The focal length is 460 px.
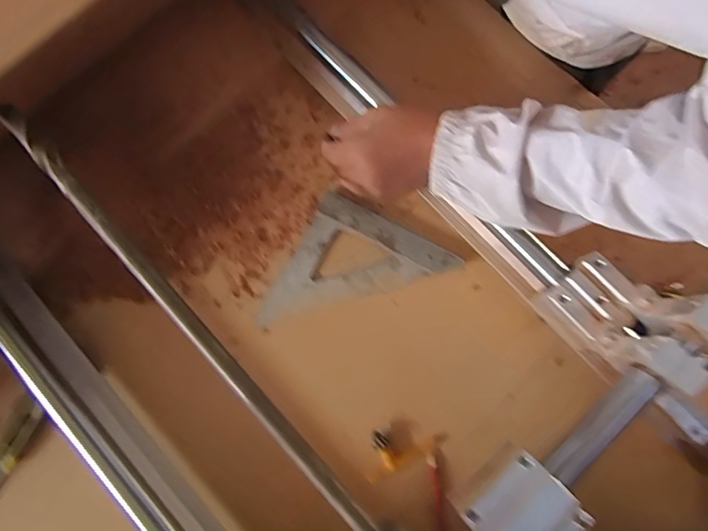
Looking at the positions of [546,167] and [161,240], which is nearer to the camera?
[546,167]

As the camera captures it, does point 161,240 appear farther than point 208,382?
No

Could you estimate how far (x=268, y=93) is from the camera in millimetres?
569

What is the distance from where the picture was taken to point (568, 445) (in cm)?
37.6

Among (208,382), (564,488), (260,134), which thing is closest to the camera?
(564,488)

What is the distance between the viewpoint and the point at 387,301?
56.2 cm

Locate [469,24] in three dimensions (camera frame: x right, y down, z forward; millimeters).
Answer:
(147, -305, 589)

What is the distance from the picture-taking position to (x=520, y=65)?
589 millimetres

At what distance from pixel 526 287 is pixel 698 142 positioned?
0.729ft

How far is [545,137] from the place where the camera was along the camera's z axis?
1.224 feet

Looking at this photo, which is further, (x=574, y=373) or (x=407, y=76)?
(x=407, y=76)

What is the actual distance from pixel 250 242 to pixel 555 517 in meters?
0.393

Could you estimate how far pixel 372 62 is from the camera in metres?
0.581

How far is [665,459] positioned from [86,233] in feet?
2.332

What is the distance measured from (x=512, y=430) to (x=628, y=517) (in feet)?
0.572

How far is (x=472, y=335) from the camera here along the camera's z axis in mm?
545

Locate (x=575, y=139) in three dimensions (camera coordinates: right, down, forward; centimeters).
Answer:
(17.1, -9.7, 35.9)

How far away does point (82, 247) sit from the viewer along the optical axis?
1.728ft

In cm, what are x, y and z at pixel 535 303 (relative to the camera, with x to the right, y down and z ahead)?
(18.9, 4.0, 48.4)

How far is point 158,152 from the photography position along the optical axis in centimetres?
53.9

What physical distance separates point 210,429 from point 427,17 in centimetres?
61.8

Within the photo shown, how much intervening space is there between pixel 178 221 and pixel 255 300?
12.7 centimetres

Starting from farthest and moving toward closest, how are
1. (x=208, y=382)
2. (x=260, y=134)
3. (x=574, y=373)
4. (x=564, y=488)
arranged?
(x=208, y=382) > (x=260, y=134) > (x=574, y=373) > (x=564, y=488)
